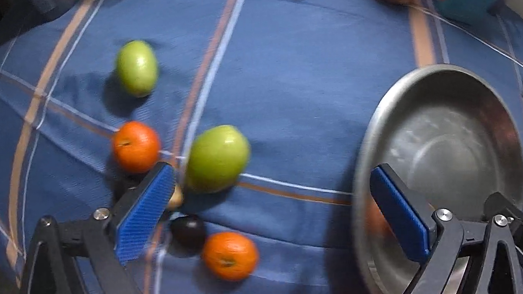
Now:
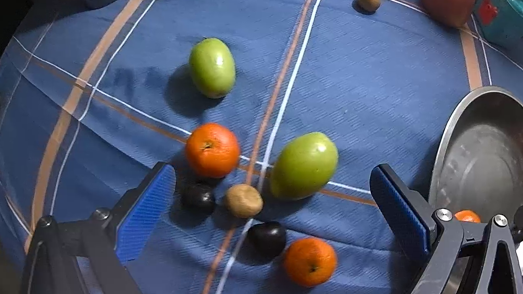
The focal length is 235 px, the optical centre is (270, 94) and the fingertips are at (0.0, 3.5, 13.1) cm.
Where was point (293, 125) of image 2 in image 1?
[213, 118]
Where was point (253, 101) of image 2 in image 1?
[175, 97]
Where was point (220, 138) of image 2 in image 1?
[138, 135]
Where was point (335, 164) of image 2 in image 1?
[247, 157]
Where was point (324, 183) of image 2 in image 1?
[234, 176]
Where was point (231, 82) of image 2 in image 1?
[153, 81]
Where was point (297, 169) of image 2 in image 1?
[202, 163]
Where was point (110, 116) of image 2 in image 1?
[61, 122]
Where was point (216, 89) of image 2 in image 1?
[138, 88]
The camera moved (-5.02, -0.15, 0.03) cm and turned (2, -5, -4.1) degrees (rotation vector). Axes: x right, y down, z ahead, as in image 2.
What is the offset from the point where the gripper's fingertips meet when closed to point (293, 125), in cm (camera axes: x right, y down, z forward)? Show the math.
In image 1: (213, 118)
Lens distortion: small
Corrected for the turn = (213, 118) rotated by (-2, 5, 4.1) degrees = (232, 122)
Shift in x = 232 - 293 = -61 px
Pixels from centre = 232 - 270 = -38 px
Depth = (focal length * move right - pixels from centre * move ahead) / shift = (235 * (-5.02) - (-38) * 0.03) / (-61) = (-1179.7 - (-1.14)) / (-61) = -1178.56 / (-61) = 19.3 cm
Right of the camera = (x - centre x) * depth / focal length = (293 - 270) * 19.3 / 235 = 1.9 cm
Down from the camera = (y - centre y) * depth / focal length = (125 - 94) * 19.3 / 235 = 2.5 cm
From the fingertips = (right, down, depth) - fingertips = (1.9, 2.5, 19.3) - (0.0, 3.5, 13.1) = (1.9, -1.0, 6.2) cm
Is that point where the fingertips would close? no
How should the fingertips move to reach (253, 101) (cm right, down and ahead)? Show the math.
In image 1: (175, 97)
Lens distortion: too large to triangulate
Estimated depth: about 19.5 cm
Right of the camera = (x - centre x) * depth / focal length = (253 - 270) * 19.5 / 235 = -1.4 cm
Down from the camera = (y - centre y) * depth / focal length = (101 - 94) * 19.5 / 235 = 0.6 cm
From the fingertips = (right, down, depth) - fingertips = (-1.4, 0.6, 19.5) - (0.0, 3.5, 13.1) = (-1.4, -2.9, 6.4) cm
Is that point where the fingertips would close? no
